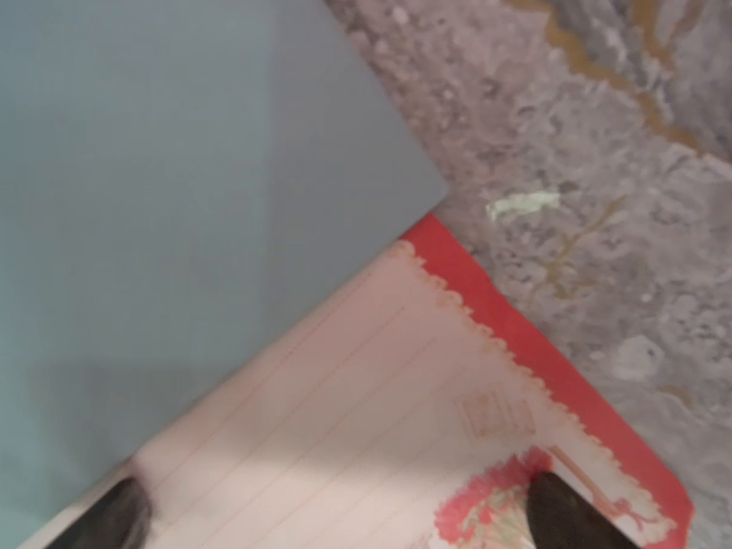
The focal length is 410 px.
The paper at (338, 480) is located 0.004 m from the end effector's fingertips.
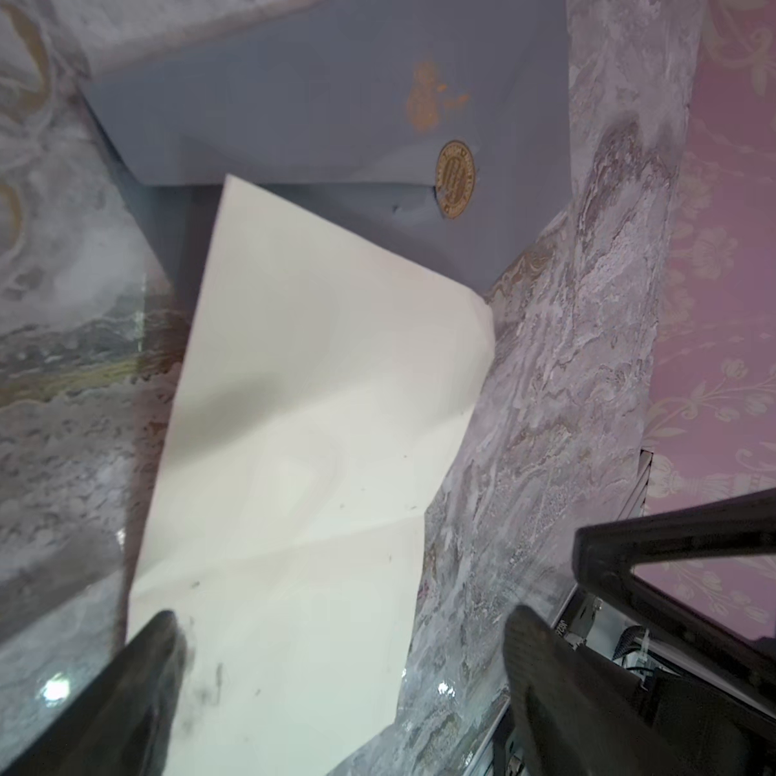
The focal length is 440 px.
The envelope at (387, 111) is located 0.137 m from the end effector's fingertips.
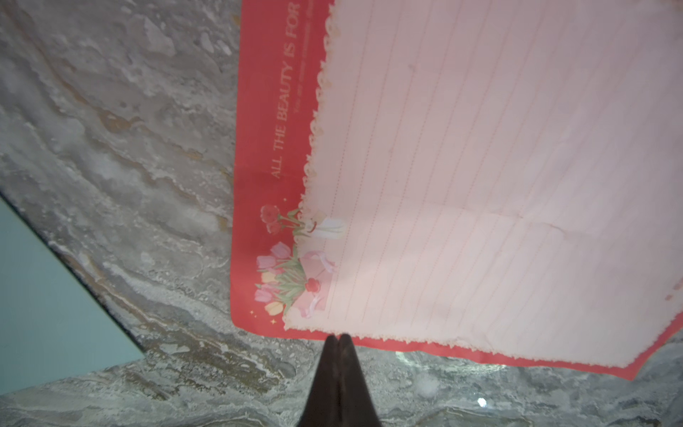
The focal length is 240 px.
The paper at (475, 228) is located 0.077 m from the end effector's fingertips.
